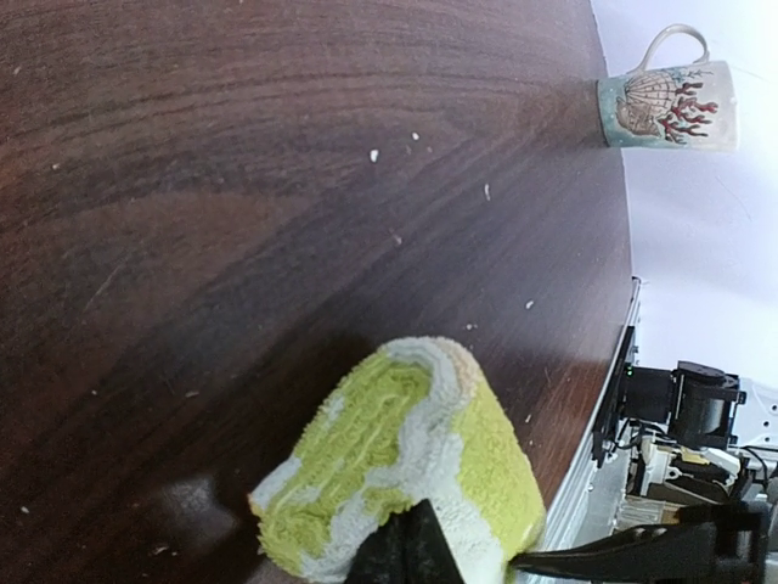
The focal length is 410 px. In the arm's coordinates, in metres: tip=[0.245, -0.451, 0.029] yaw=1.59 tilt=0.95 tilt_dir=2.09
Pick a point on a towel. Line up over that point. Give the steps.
Towel: at (415, 428)
Where the gripper would land: (343, 490)
Gap right in the picture ≈ -0.005 m (as if seen from straight overhead; perspective puts the point's pixel right of the landing spot)
Gap up in the picture ≈ 0.027 m
Picture right, in the arm's axes = (cos(yaw), sin(yaw)) = (cos(1.59), sin(1.59)) = (-0.019, 1.000)
Picture up, in the arm's axes = (-sin(yaw), cos(yaw)) = (-1.000, -0.019)
Move = gap right × picture right + gap up × picture up = -0.005 × (-0.019, 1.000) + 0.027 × (-1.000, -0.019) = (-0.027, -0.006) m
New position = tip + move = (0.245, -0.451) + (-0.027, -0.006) = (0.218, -0.457) m
Distance to move = √((-0.027)² + (-0.006)²) = 0.028 m
Lined up before the move (within 0.02 m)? 0.028 ≥ 0.02, so no
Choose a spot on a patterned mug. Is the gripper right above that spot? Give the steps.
Patterned mug: at (674, 106)
Where the gripper would land: (343, 490)
Gap right in the picture ≈ 0.311 m
Gap up in the picture ≈ 0.230 m
Picture right, in the arm's axes = (cos(yaw), sin(yaw)) = (cos(1.59), sin(1.59)) = (-0.019, 1.000)
Picture up, in the arm's axes = (-sin(yaw), cos(yaw)) = (-1.000, -0.019)
Move = gap right × picture right + gap up × picture up = 0.311 × (-0.019, 1.000) + 0.230 × (-1.000, -0.019) = (-0.236, 0.307) m
New position = tip + move = (0.245, -0.451) + (-0.236, 0.307) = (0.009, -0.144) m
Distance to move = √((-0.236)² + 0.307²) = 0.387 m
Lined up (within 0.02 m)? 0.387 ≥ 0.02, so no
